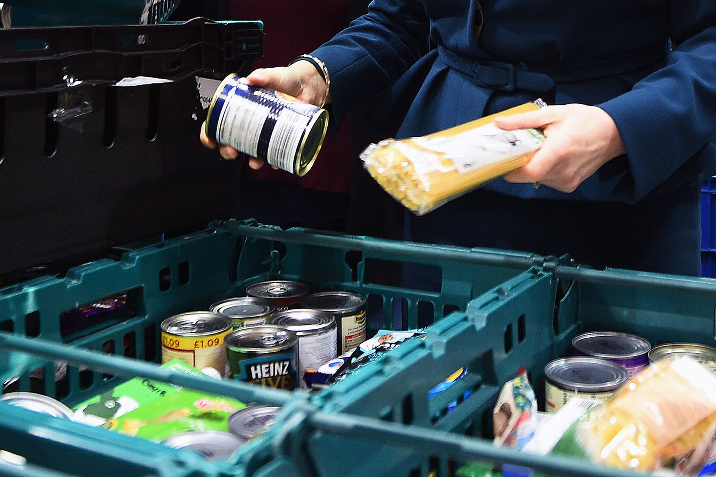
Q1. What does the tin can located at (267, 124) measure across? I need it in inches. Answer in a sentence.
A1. The breadth of the tin can located at (267, 124) is about 2.6 inches.

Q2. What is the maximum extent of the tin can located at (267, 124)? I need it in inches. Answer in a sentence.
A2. From one end to the other, the tin can located at (267, 124) is roughly 4.4 inches.

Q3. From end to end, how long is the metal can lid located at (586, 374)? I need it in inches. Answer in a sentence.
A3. End to end, the metal can lid located at (586, 374) spans about 3.0 inches.

